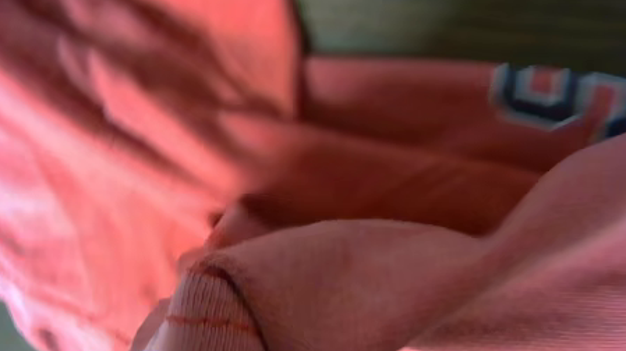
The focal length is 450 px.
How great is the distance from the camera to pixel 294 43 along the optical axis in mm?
189

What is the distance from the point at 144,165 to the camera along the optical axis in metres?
0.190

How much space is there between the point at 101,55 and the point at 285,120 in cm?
8.6

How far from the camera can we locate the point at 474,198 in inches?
6.77

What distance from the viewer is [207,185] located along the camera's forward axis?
190 mm

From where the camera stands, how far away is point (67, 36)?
7.63 inches

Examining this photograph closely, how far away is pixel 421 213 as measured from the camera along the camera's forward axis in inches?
6.93

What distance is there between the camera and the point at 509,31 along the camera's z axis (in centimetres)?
17.1

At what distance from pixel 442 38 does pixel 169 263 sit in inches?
6.23

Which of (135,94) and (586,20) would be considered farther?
(135,94)

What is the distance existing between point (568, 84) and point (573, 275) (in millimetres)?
68

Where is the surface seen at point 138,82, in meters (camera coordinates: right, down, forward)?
(-0.074, -0.039, 0.188)

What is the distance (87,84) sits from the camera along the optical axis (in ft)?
0.623

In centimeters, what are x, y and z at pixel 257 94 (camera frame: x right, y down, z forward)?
(-2.4, -3.4, 19.0)

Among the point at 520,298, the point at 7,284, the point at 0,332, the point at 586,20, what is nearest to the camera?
the point at 520,298

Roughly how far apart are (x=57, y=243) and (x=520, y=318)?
211 mm

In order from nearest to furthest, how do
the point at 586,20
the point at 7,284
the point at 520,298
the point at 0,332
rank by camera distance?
the point at 520,298, the point at 586,20, the point at 7,284, the point at 0,332

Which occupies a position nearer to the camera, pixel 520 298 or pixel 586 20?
pixel 520 298

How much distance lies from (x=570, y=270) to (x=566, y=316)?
1.4cm

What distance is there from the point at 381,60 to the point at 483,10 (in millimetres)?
41

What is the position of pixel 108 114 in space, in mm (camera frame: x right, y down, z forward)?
(-88, -26, 190)

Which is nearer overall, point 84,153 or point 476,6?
point 476,6

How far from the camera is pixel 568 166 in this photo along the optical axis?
0.504 feet
